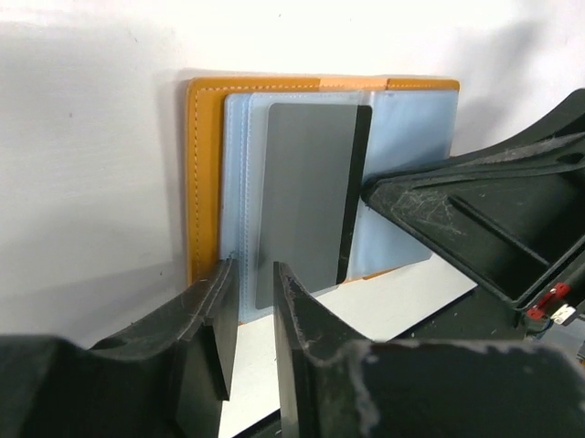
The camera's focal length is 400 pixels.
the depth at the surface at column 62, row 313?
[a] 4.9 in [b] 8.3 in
a

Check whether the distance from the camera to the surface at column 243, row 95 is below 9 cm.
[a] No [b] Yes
a

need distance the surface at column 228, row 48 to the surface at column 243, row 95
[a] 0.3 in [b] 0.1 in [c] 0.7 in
c

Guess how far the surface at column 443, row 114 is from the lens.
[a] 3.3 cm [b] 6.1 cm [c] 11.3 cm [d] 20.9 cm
d

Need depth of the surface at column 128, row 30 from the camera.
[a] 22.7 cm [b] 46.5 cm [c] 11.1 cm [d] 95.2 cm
c

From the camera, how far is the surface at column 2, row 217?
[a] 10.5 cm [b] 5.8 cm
a

